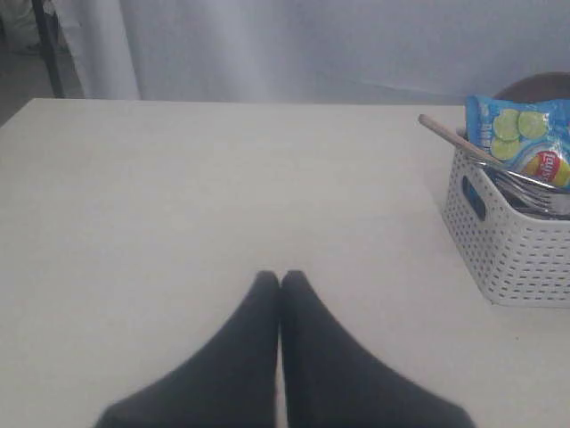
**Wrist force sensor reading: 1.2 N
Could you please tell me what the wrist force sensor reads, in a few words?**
It reads 1.2 N.

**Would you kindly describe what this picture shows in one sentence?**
A dark two-fingered gripper is held over a mostly empty, light-coloured table, with a white perforated basket at the right holding a blue packet and a utensil with a wooden-looking handle.

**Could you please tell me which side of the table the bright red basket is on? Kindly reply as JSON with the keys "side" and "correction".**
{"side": "right", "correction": "The basket is white, not bright red."}

**Which is more close to camera, the basket @ column 512, row 245 or point column 209, row 100?**
The basket @ column 512, row 245.

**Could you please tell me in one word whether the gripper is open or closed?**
Closed

**how far is it point column 38, row 295 to the basket @ column 512, row 245
(Unit: cm)**
37.0 centimeters.

